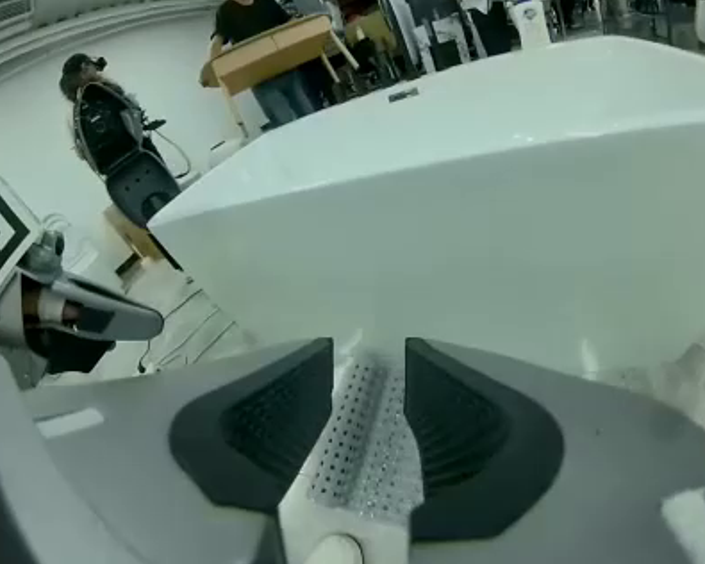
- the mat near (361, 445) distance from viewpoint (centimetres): 61.9
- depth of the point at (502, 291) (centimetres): 36.8
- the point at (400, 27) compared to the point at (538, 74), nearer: point at (538, 74)
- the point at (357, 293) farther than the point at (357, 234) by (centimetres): 12.5
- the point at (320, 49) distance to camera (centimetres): 145.0
